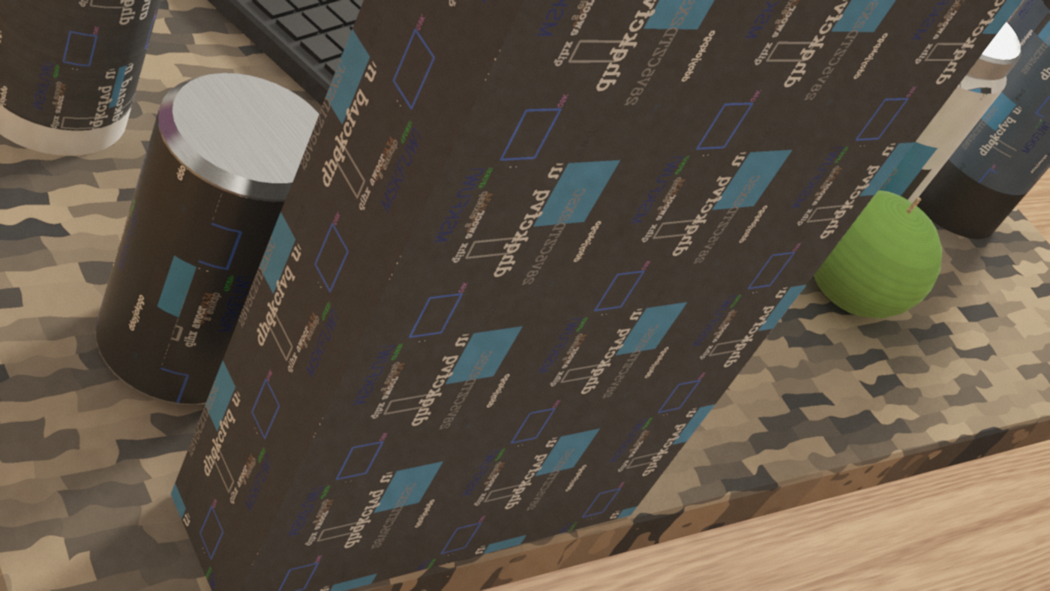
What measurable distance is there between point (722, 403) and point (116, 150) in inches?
12.32

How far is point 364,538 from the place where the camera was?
0.499m

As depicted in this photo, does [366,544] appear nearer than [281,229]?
No

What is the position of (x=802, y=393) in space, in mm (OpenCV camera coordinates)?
(143, 50, 720)

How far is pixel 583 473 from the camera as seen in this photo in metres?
0.550

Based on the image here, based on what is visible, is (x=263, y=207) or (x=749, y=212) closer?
(x=749, y=212)

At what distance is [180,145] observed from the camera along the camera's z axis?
0.477 m

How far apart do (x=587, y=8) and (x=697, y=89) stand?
0.196 feet

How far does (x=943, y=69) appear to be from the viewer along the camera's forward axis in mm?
442

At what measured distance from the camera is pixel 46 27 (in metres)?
0.577

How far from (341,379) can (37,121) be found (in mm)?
274

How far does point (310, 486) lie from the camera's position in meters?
0.450

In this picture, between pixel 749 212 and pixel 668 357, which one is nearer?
pixel 749 212

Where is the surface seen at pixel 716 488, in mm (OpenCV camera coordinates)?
(89, 89, 645)

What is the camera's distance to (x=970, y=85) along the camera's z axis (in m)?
0.751

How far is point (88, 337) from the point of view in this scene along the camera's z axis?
560 mm

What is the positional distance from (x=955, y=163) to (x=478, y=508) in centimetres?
47.8
